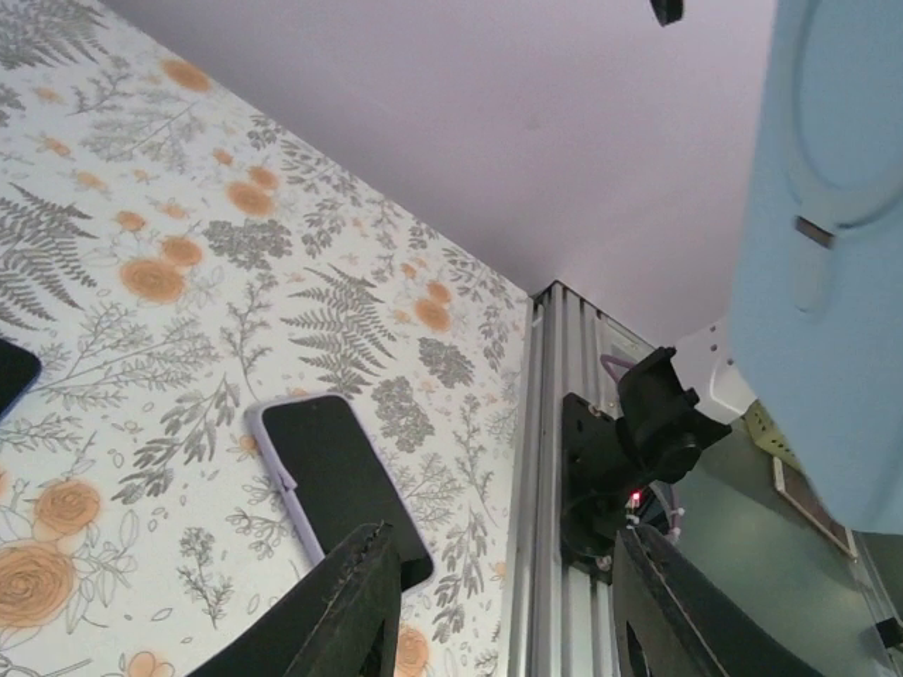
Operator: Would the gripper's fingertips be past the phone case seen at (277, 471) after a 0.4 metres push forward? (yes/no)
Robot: Yes
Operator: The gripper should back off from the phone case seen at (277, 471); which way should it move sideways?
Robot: Right
